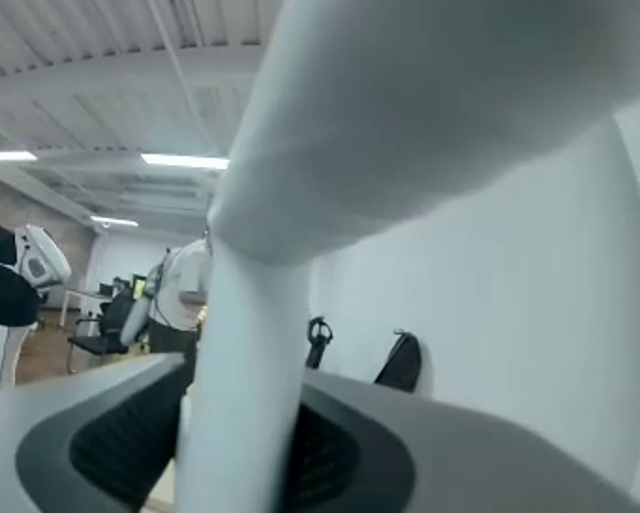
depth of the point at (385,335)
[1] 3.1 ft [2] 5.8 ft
[2]
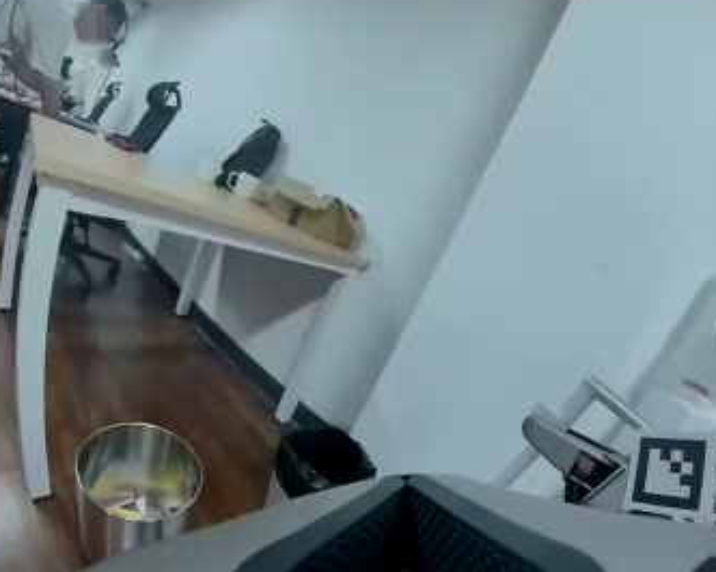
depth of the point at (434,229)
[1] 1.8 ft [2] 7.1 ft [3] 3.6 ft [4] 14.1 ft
[3]
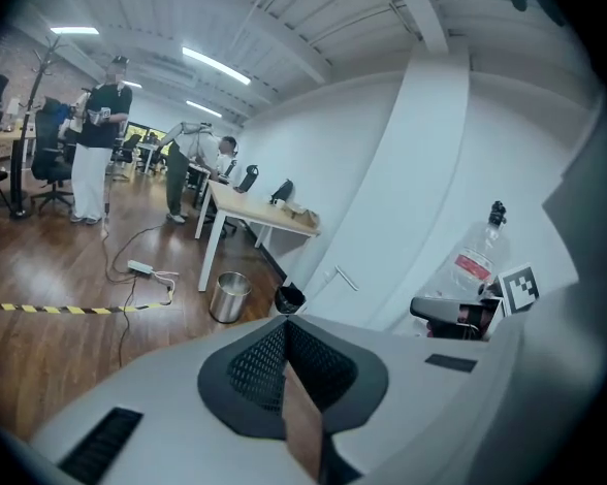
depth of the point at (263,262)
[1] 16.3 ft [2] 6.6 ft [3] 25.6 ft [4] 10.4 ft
[2]
